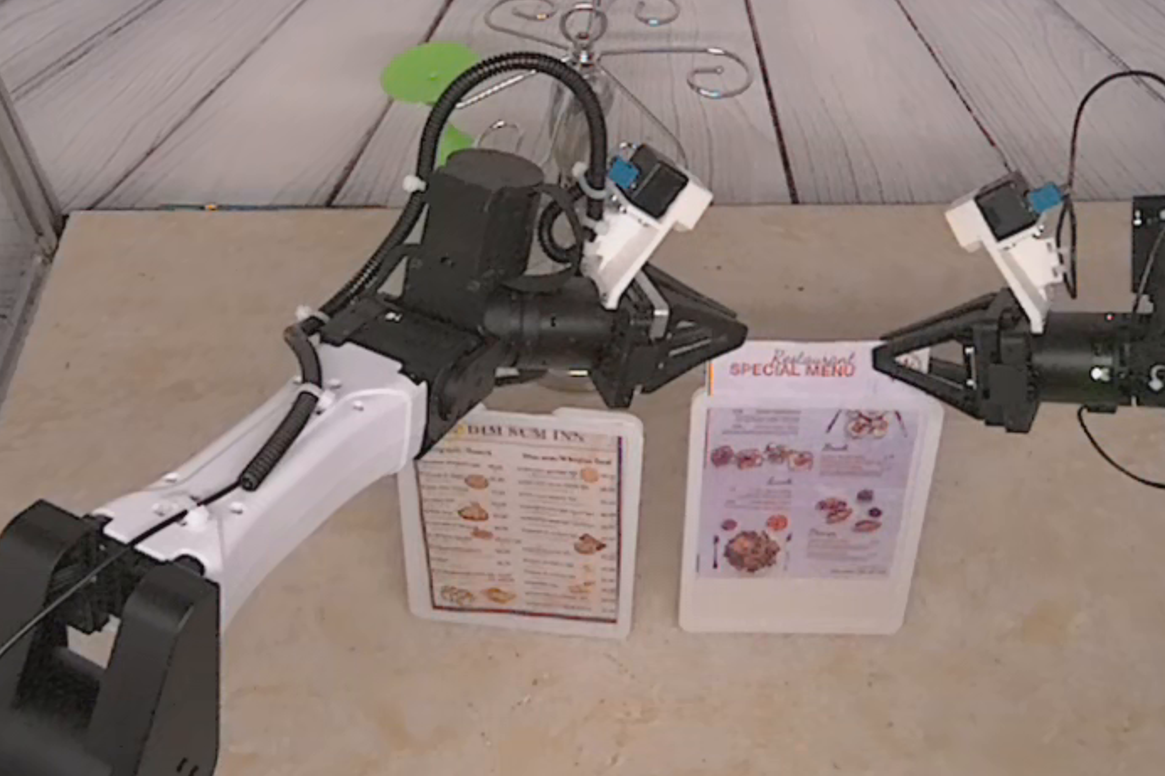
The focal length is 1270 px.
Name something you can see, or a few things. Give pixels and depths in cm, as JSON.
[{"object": "dim sum inn menu", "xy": [524, 515], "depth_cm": 88.3}, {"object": "green plastic wine glass", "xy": [416, 78], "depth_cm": 94.0}, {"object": "chrome glass holder stand", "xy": [586, 34], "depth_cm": 91.0}]
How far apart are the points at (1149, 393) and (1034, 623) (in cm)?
32.7
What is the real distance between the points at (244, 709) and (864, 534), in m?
0.46
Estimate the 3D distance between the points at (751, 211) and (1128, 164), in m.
0.37
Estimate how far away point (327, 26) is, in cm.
110.9
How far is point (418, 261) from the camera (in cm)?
70.5
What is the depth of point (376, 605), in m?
0.97
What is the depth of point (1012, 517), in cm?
101.1
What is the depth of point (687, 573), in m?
0.92
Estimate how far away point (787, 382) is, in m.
0.83
